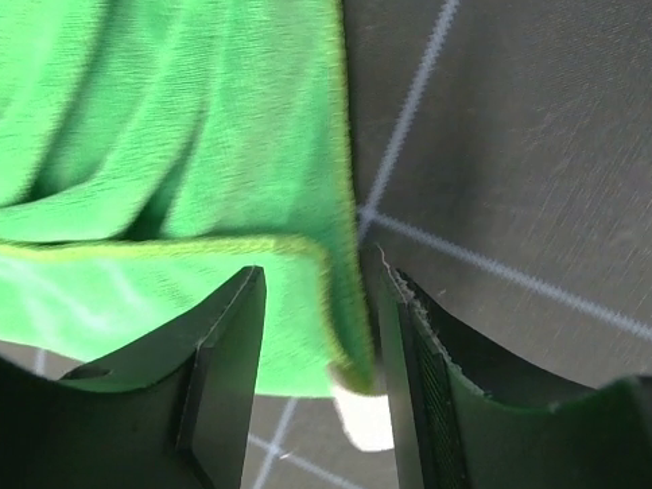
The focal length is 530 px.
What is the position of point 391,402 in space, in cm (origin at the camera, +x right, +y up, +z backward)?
(1.6, -3.9, -13.2)

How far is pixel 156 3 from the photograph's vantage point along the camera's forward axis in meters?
0.145

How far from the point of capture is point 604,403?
1.47 inches

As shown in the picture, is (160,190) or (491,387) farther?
(160,190)

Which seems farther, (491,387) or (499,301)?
(499,301)

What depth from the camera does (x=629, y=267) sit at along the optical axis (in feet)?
0.491

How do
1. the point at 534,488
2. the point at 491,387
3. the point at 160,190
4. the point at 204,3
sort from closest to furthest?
the point at 534,488, the point at 491,387, the point at 204,3, the point at 160,190

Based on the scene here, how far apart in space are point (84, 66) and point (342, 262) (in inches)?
3.76

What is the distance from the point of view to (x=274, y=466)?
0.712 ft

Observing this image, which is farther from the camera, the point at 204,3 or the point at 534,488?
the point at 204,3

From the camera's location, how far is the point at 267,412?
0.679 feet

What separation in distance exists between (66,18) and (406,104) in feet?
0.323

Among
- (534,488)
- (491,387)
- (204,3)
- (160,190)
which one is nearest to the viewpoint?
(534,488)

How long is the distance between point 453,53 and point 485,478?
114mm

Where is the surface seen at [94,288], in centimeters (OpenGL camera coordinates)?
(-7.7, -1.5, -17.6)

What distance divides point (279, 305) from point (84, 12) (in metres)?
0.102

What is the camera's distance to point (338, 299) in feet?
0.549

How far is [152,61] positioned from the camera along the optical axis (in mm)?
151

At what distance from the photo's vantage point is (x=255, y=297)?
126 millimetres

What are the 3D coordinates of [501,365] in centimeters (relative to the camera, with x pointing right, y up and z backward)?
(2.7, -1.9, -8.2)

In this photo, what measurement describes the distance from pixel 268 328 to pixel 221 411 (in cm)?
7.9

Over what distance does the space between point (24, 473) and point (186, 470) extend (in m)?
0.036

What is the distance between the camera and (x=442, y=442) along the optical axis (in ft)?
0.240
